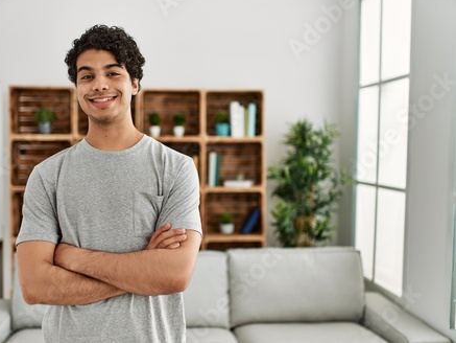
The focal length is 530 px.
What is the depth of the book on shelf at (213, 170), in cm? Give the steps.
Opposite edges: (214, 151), (213, 186)
Actual span ≈ 26.4 cm
Span in pixels = √((214 − 213)² + (186 − 151)²) = 35 px
Distance from the camera = focal length × actual span / span in pixels = 530 × 26.4 / 35 = 399.8 cm
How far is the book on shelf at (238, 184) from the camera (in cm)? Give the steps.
Opposite edges: (223, 184), (253, 183)
Actual span ≈ 22.6 cm
Span in pixels = √((253 − 223)² + (184 − 183)²) = 30 px
Distance from the camera = focal length × actual span / span in pixels = 530 × 22.6 / 30 = 399.3 cm
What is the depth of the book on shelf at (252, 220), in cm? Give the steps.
Opposite edges: (258, 207), (245, 234)
Actual span ≈ 22.5 cm
Span in pixels = √((258 − 245)² + (234 − 207)²) = 30 px
Distance from the camera = focal length × actual span / span in pixels = 530 × 22.5 / 30 = 397.5 cm
